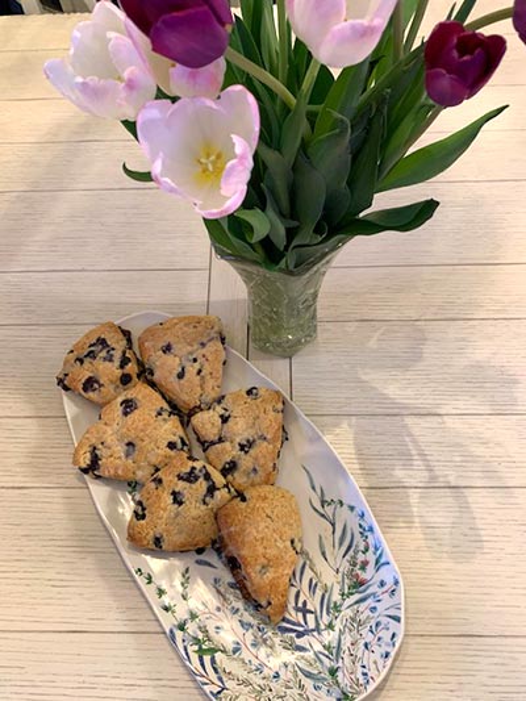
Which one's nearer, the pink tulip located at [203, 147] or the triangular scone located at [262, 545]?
The pink tulip.

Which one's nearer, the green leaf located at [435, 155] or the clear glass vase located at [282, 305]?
The green leaf.

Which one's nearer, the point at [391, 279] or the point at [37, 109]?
The point at [391, 279].

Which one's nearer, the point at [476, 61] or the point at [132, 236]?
The point at [476, 61].

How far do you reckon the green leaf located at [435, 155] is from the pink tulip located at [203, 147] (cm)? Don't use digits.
Nineteen centimetres.

